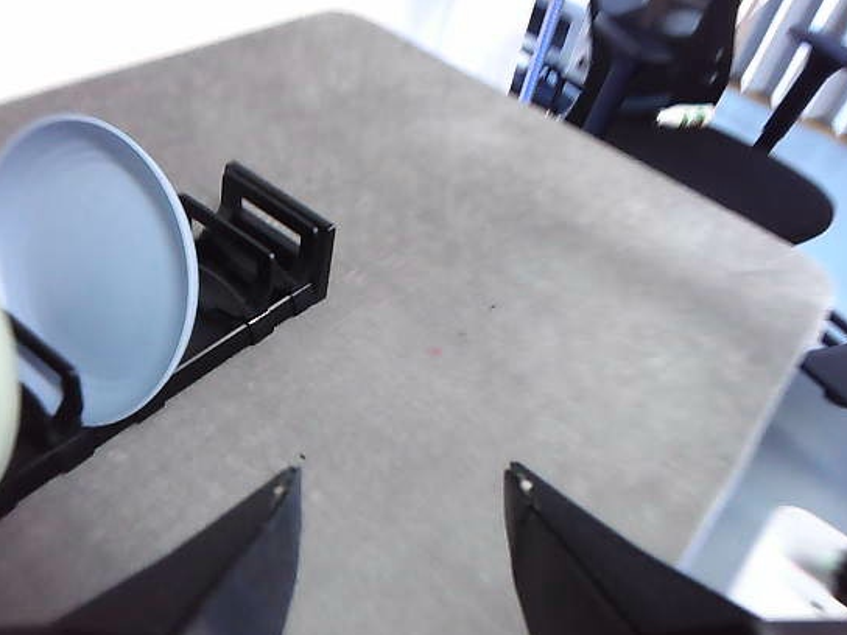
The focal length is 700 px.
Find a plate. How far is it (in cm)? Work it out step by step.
Location: (78, 228)
Endpoints: (13, 138), (173, 370)
Span in the image = sqrt((173 - 13)^2 + (370 - 138)^2) = 282 px
Physical span: about 18.3 cm
Distance from the camera = focal length * physical span / span in the image = 700 * 18.3 / 282 = 45.4 cm
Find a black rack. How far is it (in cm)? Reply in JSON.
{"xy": [273, 290], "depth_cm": 59.3}
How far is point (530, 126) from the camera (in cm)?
92.6
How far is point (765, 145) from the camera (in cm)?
176.9
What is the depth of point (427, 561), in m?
0.472
